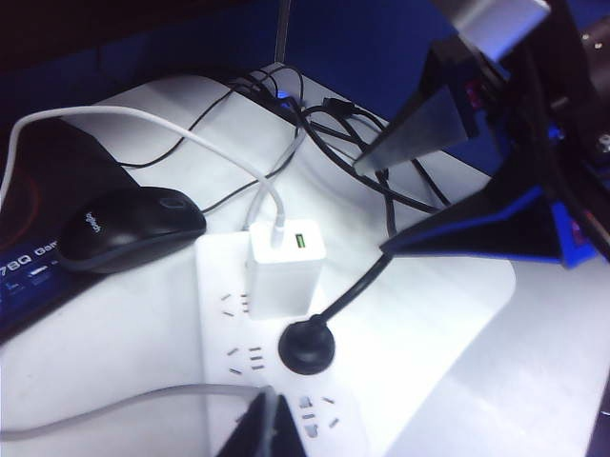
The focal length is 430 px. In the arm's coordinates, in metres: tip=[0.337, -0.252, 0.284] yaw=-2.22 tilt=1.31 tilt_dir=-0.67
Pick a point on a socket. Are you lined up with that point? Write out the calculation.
Socket: at (214, 286)
Going straight down, the gripper lands: below the picture
Offset right in the picture ~ -0.051 m
Offset up in the picture ~ 0.156 m
Picture right, in the arm's axes = (cos(yaw), sin(yaw)) = (cos(-2.22), sin(-2.22)) = (-0.605, -0.797)
Picture up, in the arm's axes = (-sin(yaw), cos(yaw)) = (0.797, -0.605)
Move = offset right * picture right + offset up * picture up = -0.051 * (-0.605, -0.797) + 0.156 * (0.797, -0.605) = (0.155, -0.054) m
Goal = tip + move = (0.337, -0.252) + (0.155, -0.054) = (0.492, -0.306) m
Length of the move = sqrt(0.155**2 + (-0.054)**2) = 0.164 m
Lined up (within 0.02 m)? 0.164 >= 0.02, so no
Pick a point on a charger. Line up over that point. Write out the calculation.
Charger: at (284, 262)
Going straight down, the gripper lands: below the picture
Offset right in the picture ~ -0.001 m
Offset up in the picture ~ 0.130 m
Picture right, in the arm's axes = (cos(yaw), sin(yaw)) = (cos(-2.22), sin(-2.22)) = (-0.605, -0.797)
Picture up, in the arm's axes = (-sin(yaw), cos(yaw)) = (0.797, -0.605)
Move = offset right * picture right + offset up * picture up = -0.001 * (-0.605, -0.797) + 0.130 * (0.797, -0.605) = (0.104, -0.078) m
Goal = tip + move = (0.337, -0.252) + (0.104, -0.078) = (0.441, -0.330) m
Length of the move = sqrt(0.104**2 + (-0.078)**2) = 0.130 m
Lined up before the move (within 0.02 m)? 0.130 >= 0.02, so no
